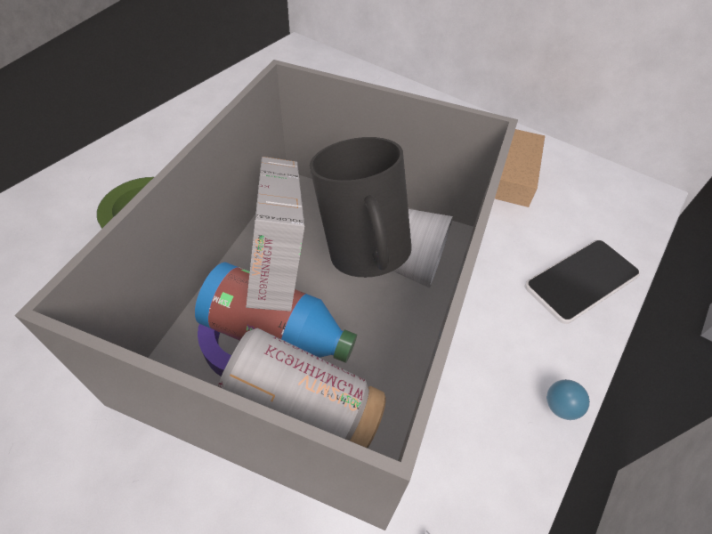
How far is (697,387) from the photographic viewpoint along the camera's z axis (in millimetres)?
1466

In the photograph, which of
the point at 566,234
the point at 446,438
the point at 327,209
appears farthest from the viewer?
the point at 566,234

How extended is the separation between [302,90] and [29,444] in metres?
0.478

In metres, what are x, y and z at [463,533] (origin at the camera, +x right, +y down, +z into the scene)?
(0.095, 0.235, 0.412)

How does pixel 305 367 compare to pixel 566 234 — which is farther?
pixel 566 234

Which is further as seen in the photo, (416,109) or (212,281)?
(416,109)

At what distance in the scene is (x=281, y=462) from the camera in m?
0.365

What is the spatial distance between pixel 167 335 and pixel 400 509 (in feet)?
0.996

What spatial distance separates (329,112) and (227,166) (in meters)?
0.150

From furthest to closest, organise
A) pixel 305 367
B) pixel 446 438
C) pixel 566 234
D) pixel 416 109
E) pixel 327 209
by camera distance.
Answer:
pixel 566 234 → pixel 416 109 → pixel 446 438 → pixel 327 209 → pixel 305 367

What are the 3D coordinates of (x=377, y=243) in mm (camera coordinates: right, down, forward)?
(19, -20, 398)

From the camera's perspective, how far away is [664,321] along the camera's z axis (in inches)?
63.55

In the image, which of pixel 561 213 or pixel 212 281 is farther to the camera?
pixel 561 213

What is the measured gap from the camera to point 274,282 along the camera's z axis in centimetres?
41.8

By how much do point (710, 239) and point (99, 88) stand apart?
287.3 centimetres

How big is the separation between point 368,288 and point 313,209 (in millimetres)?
152

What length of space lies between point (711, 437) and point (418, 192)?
823 millimetres

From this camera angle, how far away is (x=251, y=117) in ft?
1.800

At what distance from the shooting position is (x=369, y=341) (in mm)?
524

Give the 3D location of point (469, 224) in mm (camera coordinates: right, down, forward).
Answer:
(156, -58, 640)

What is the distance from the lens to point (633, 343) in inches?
61.29

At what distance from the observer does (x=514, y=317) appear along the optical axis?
0.555 metres

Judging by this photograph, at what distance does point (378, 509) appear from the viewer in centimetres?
36.1
